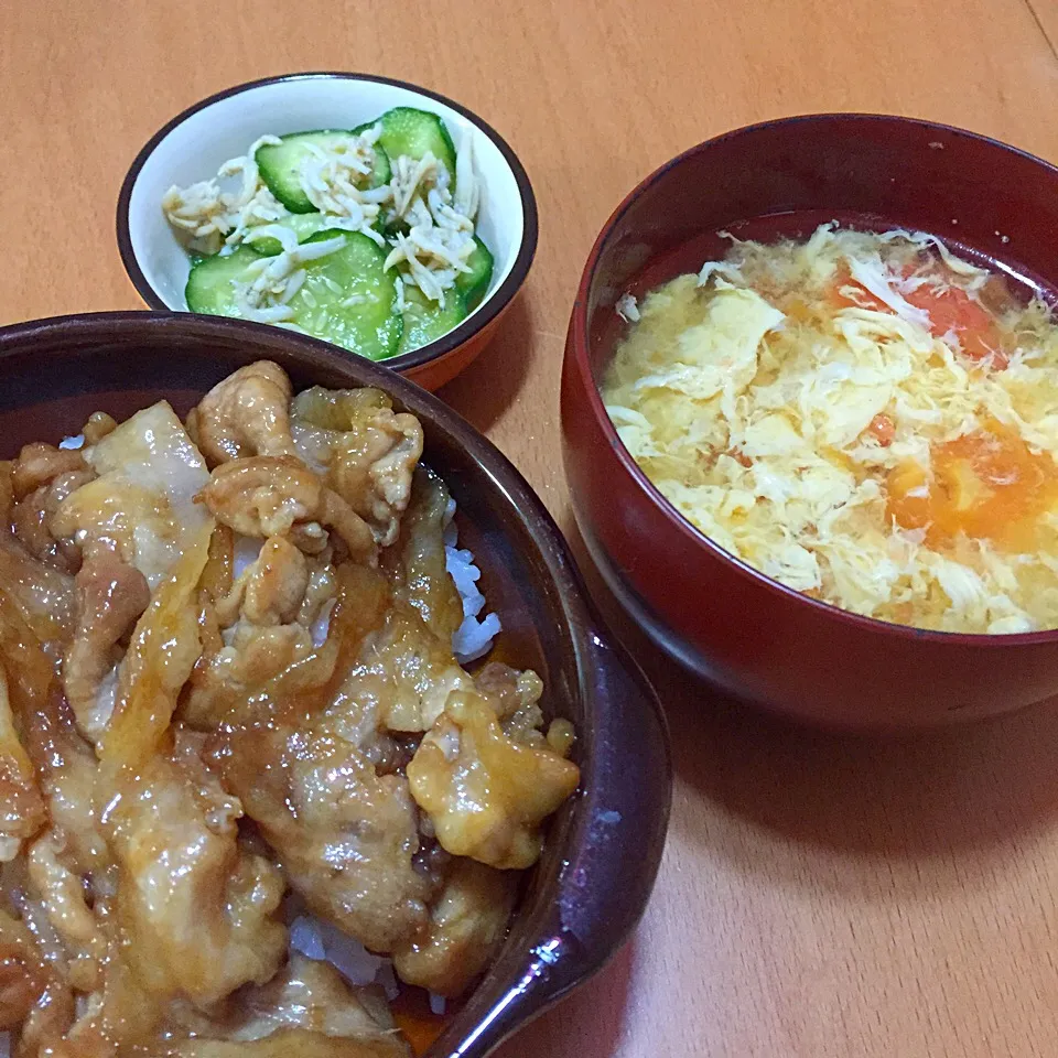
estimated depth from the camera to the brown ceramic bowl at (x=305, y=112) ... 0.360 meters
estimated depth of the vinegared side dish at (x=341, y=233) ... 0.347 meters
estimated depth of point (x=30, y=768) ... 0.235 meters
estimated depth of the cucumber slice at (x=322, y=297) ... 0.338 meters
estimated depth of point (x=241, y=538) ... 0.252 meters
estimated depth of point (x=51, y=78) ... 0.392 meters
